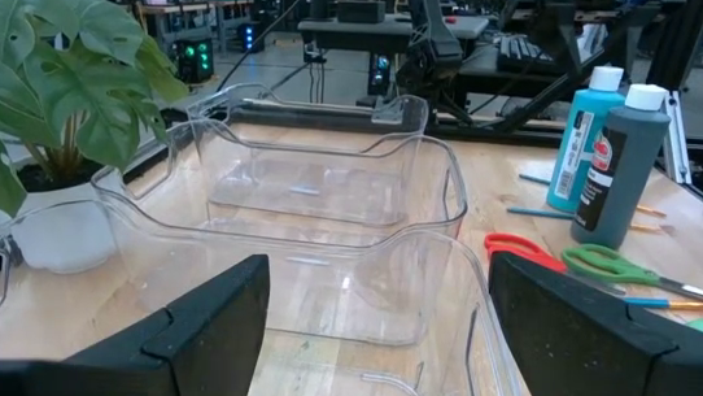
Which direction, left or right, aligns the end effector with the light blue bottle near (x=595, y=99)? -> Right.
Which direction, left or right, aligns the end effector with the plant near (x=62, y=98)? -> Left.
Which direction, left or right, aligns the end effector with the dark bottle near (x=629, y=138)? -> Right.
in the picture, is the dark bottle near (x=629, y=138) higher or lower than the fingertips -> Higher.
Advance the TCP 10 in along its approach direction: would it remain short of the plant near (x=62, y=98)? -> No.
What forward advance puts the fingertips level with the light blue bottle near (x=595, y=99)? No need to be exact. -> Around 35 cm.
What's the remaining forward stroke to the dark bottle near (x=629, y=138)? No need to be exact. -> Around 27 cm.
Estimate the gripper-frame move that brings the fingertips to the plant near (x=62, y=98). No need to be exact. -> 18 cm to the left, 2 cm up and 16 cm forward.
